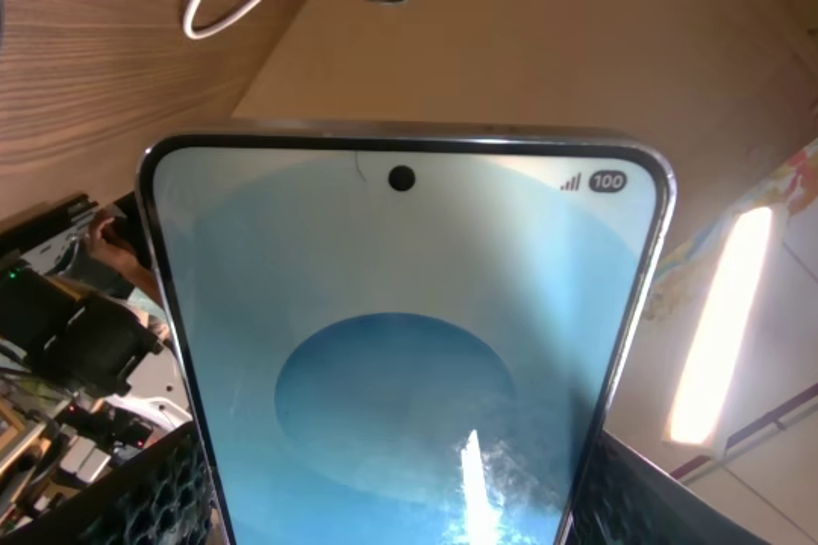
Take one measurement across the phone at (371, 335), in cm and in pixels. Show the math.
Actual span ≈ 6.8 cm
Opposite edges: (174, 335), (630, 335)
Span in the image = 630 - 174 = 456 px
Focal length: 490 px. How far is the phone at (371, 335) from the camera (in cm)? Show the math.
Distance from the camera = focal length · actual span / span in the image = 490 · 6.8 / 456 = 7.3 cm
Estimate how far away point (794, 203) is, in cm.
220.1
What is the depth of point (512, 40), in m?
0.784
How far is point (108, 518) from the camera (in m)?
0.061
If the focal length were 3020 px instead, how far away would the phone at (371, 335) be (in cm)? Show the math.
Distance from the camera = focal length · actual span / span in the image = 3020 · 6.8 / 456 = 45.0 cm
